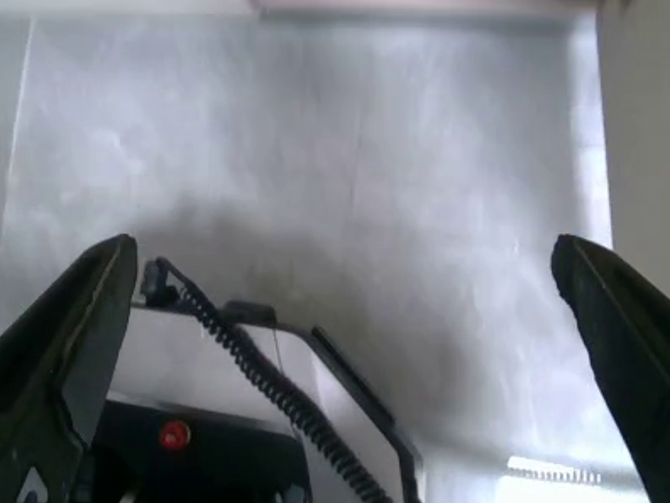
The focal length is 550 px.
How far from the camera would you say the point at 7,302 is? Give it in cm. Its depth is about 85 centimetres.
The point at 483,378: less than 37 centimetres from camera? no
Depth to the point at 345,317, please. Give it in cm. Around 73 centimetres.
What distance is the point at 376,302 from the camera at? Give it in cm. It's about 73 centimetres away.
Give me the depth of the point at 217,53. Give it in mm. Roughly 804 millimetres.
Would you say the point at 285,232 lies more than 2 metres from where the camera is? no
